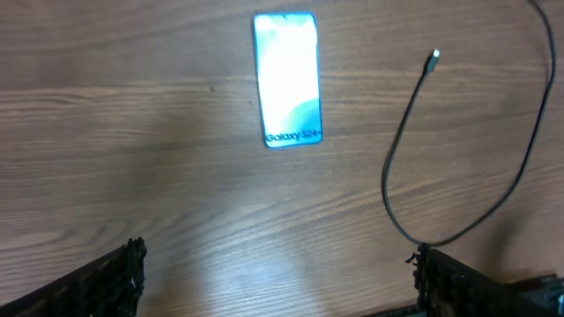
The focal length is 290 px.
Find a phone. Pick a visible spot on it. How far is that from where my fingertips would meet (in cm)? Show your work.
Where the fingertips would meet: at (279, 260), depth ≈ 9.5 cm
Phone: at (286, 54), depth ≈ 34.0 cm
Forward = object depth − fingertip depth = 34.0 − 9.5 = 24.5 cm
Right of the fingertips ≈ 0.6 cm
Down from the fingertips ≈ -15.9 cm
Straight-line distance = √(forward² + right² + down²) = √(24.5² + 0.6² + (-15.9)²) = 29.2 cm
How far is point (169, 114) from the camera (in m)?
0.334
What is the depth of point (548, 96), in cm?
43.6
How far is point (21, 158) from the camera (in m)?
0.311
